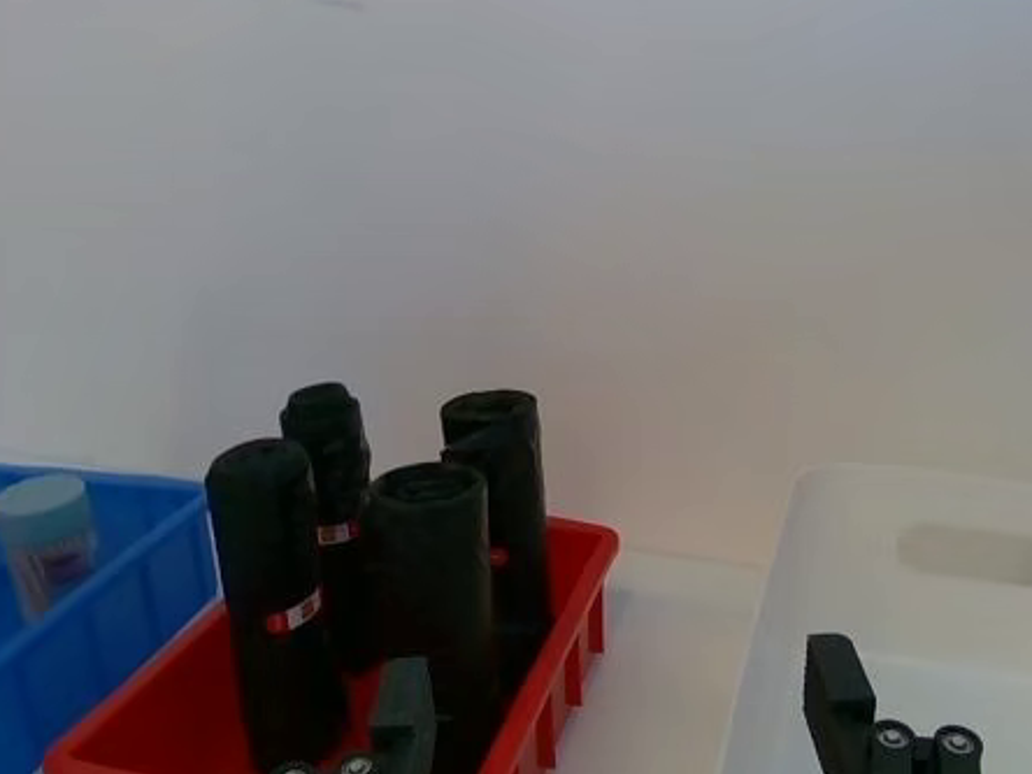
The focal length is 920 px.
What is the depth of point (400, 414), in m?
0.642
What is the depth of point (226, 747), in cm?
43.5
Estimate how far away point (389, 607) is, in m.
0.371
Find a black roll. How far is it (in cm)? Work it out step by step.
Pixel: (294, 714)
Edge pixels: (227, 612), (319, 597)
Span in the image = √((319 − 227)² + (612 − 597)²) = 93 px
True span ≈ 3.9 cm
Distance from the camera = focal length × true span / span in the image = 920 × 3.9 / 93 = 38.6 cm
